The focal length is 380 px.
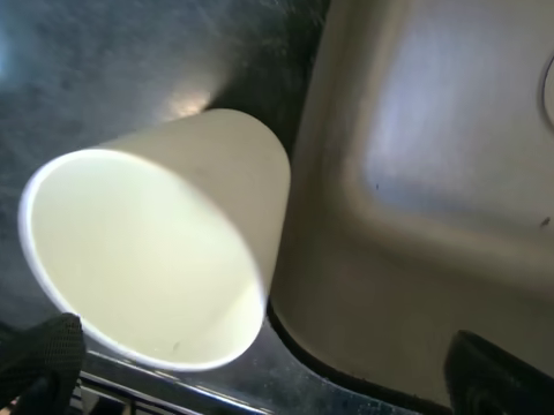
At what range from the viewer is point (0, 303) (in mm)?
293

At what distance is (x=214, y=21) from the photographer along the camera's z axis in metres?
0.164

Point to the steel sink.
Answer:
(450, 173)

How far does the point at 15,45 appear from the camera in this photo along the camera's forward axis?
0.188 metres

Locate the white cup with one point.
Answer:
(156, 249)

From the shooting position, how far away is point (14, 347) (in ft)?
0.235

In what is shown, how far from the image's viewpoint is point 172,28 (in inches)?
6.61

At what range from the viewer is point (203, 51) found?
6.70 inches
